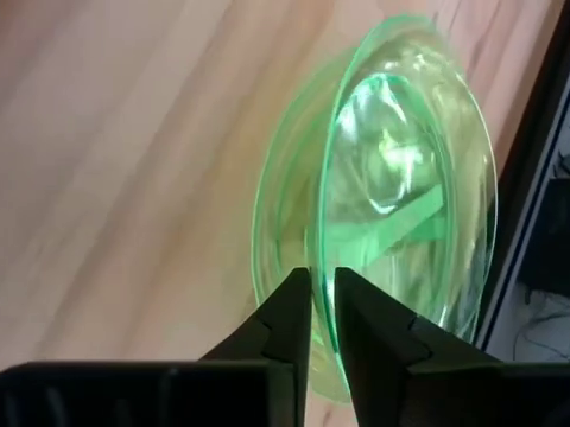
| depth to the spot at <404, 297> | 16.9 cm. |
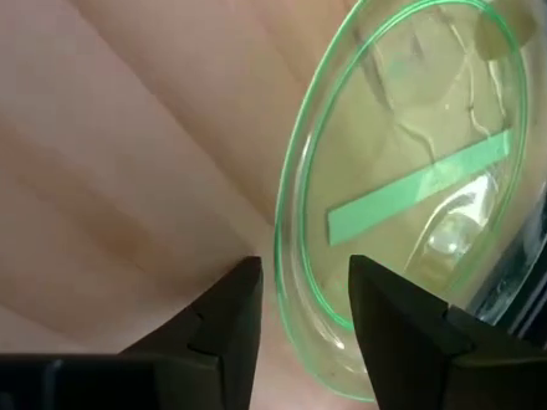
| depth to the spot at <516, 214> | 19.0 cm. |
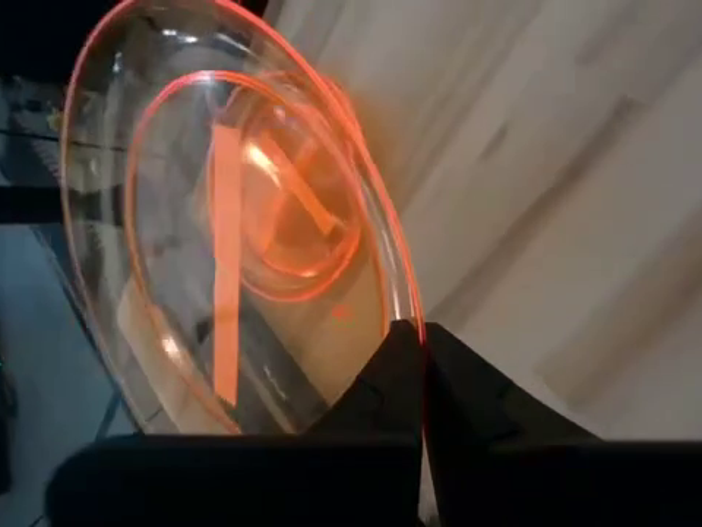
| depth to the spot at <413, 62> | 27.1 cm. |
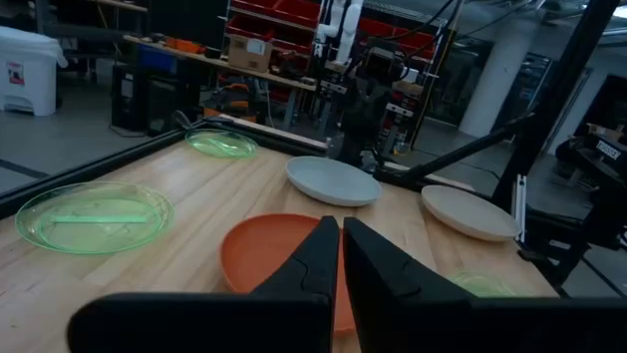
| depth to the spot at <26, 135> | 229.6 cm. |
